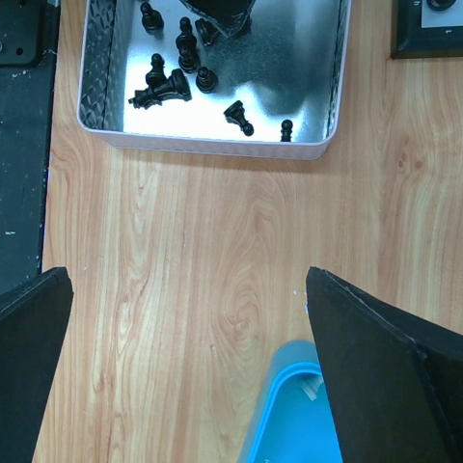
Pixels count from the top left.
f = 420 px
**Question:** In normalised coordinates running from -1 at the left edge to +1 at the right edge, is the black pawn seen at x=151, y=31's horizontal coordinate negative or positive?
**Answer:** negative

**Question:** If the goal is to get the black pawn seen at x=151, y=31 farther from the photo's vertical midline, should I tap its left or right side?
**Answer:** right

